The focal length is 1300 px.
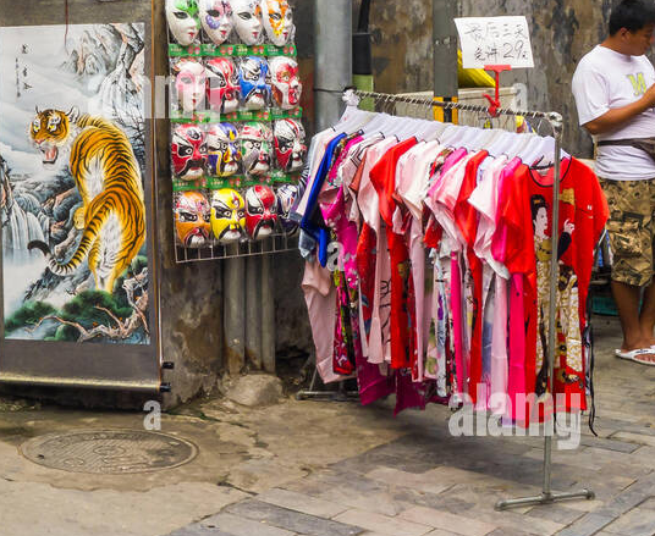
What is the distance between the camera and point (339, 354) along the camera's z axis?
23.2ft

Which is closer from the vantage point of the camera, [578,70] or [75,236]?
[75,236]

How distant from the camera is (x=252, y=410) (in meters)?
7.31

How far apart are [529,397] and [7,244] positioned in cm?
291

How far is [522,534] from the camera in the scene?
5.67 metres

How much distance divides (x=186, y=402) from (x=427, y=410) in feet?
4.43

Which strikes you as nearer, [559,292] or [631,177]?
[559,292]

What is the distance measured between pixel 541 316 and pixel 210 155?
1964 mm

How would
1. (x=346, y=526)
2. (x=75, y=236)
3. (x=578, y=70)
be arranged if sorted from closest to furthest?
(x=346, y=526), (x=75, y=236), (x=578, y=70)

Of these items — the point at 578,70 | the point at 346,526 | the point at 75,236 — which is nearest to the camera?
the point at 346,526

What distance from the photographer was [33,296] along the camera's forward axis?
7064 mm

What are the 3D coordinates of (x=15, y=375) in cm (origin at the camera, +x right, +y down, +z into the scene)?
(-172, 60, 712)

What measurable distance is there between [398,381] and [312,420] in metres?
0.57

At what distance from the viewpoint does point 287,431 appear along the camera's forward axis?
6999 millimetres

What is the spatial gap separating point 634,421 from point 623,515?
1.54m

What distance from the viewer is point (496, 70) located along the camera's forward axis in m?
9.38

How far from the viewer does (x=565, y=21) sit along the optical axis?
421 inches

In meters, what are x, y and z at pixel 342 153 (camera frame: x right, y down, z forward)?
(0.08, -0.60, 6.81)

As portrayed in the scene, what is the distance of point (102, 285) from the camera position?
23.0 feet

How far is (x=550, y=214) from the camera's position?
19.5 feet

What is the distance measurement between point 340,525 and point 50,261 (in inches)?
92.6

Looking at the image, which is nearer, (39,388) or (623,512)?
(623,512)

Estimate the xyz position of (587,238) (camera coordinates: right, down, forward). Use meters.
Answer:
(1.16, -0.14, 6.12)
